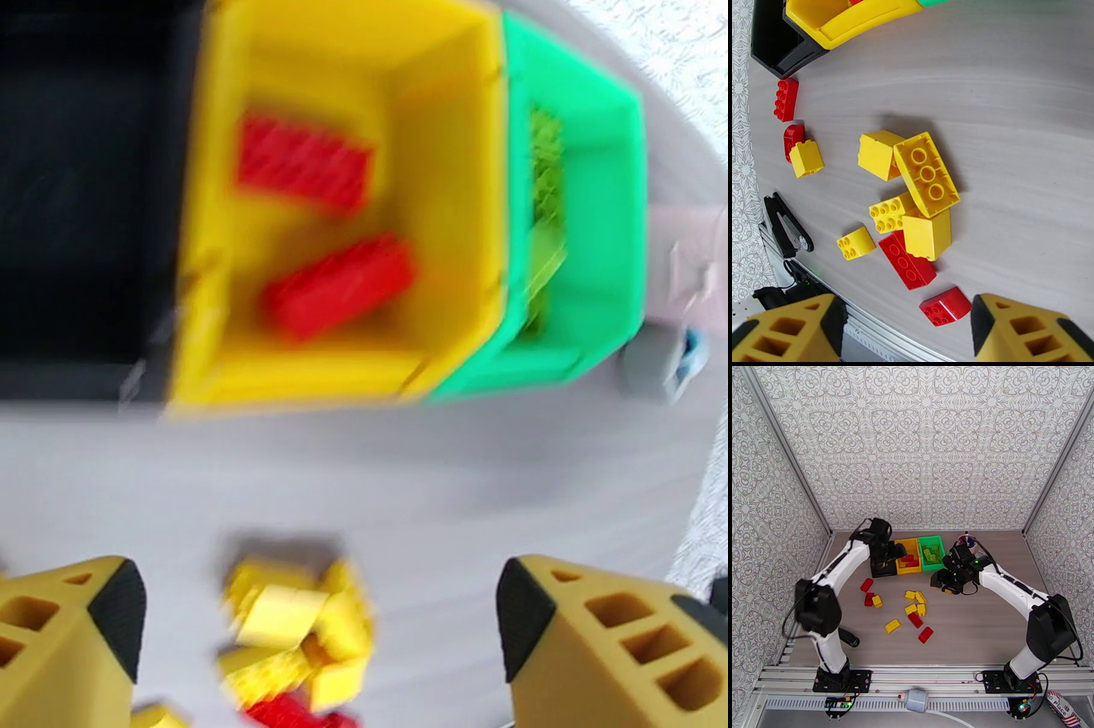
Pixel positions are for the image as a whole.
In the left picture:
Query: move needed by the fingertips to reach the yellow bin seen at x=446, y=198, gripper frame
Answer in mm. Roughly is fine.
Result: right 61 mm, up 47 mm, forward 158 mm
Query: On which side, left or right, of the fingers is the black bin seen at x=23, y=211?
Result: left
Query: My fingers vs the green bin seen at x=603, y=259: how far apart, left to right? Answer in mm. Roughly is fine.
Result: right 173 mm
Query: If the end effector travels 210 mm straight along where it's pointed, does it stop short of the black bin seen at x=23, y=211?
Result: no
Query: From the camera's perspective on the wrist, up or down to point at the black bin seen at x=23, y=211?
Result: up
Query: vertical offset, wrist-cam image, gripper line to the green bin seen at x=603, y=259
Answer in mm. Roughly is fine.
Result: up 15 mm
